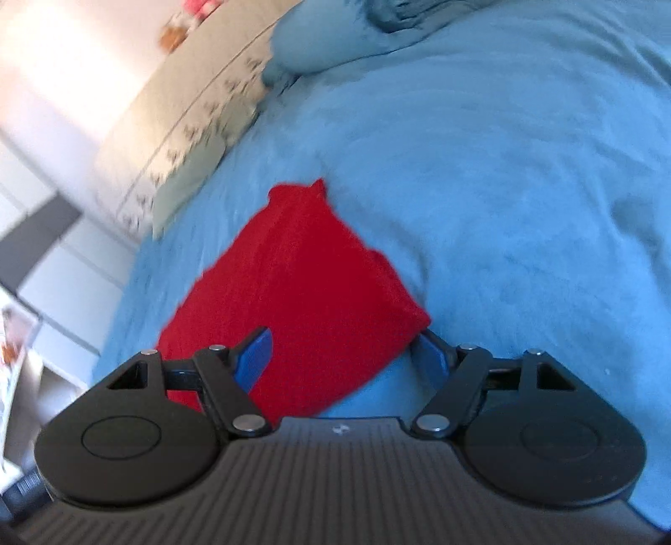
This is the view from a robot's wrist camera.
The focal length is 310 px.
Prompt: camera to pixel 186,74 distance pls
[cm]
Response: about 121.0 cm

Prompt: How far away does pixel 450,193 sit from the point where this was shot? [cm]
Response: about 16.5 cm

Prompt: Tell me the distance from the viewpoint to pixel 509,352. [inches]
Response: about 3.8 in

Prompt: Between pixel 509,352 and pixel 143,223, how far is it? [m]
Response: about 1.831 m

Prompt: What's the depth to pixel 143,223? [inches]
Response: about 57.8 in

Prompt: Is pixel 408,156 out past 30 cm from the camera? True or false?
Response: false

